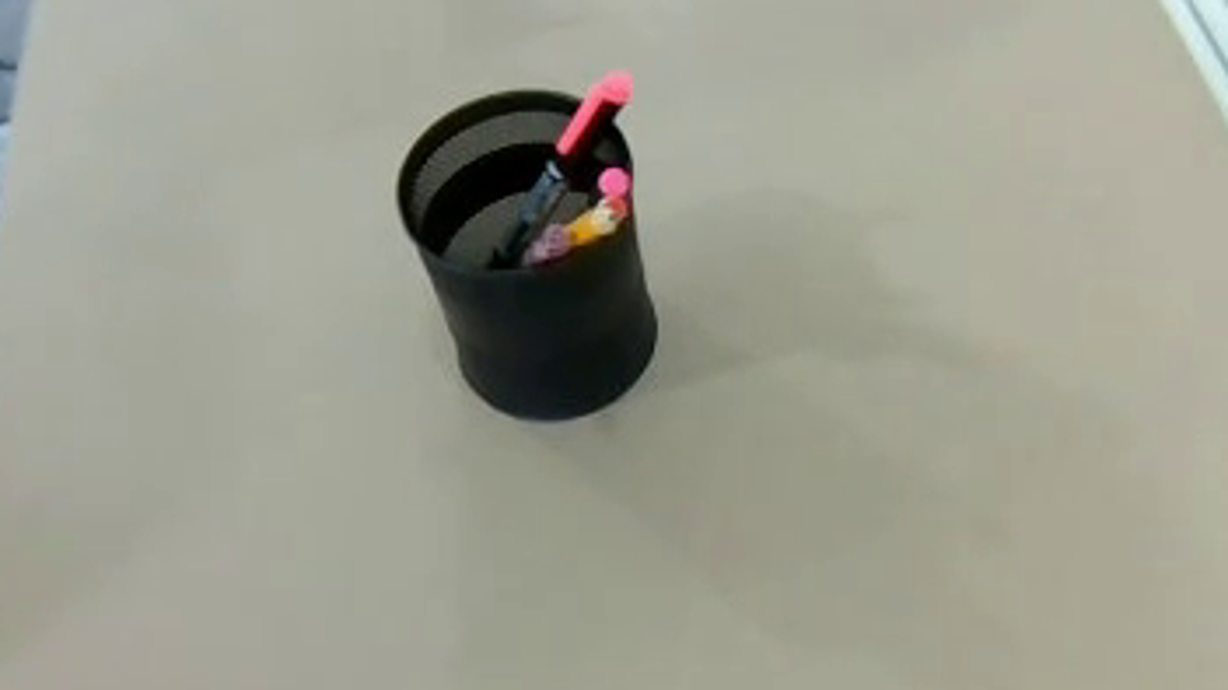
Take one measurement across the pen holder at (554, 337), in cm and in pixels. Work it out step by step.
Real size ≈ 12.7 cm
Edge pixels: (472, 102), (594, 412)
Apparent size = √((594 − 472)² + (412 − 102)²) = 333 px
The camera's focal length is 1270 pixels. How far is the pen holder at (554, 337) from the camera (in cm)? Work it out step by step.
Distance = focal length × real size ÷ apparent size = 1270 × 12.7 ÷ 333 = 48.4 cm
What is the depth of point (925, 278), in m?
0.487
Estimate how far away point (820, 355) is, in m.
0.484
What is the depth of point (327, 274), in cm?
55.1
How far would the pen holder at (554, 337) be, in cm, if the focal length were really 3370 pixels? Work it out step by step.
Distance = focal length × real size ÷ apparent size = 3370 × 12.7 ÷ 333 = 128.5 cm
